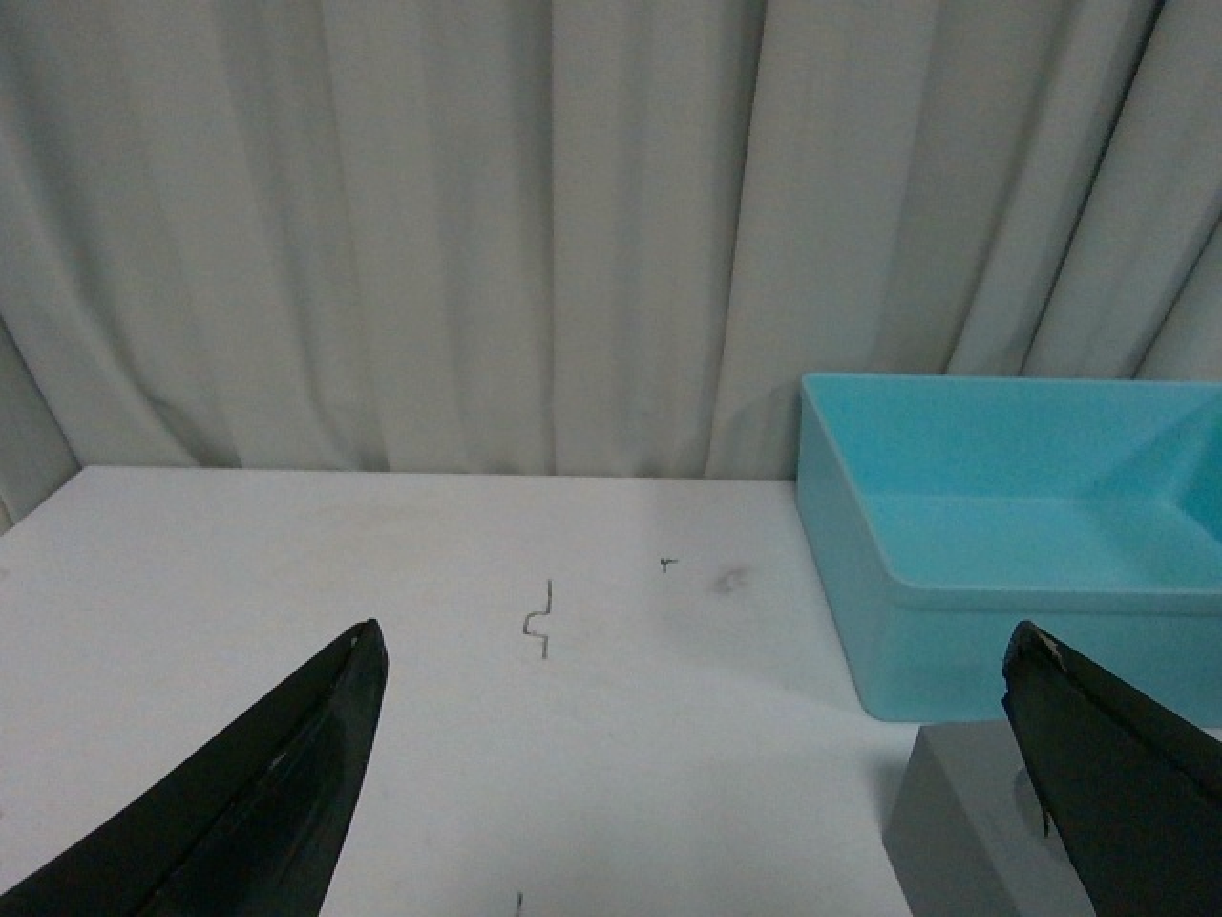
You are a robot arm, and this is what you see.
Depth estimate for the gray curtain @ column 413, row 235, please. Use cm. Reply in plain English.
About 49.1 cm.
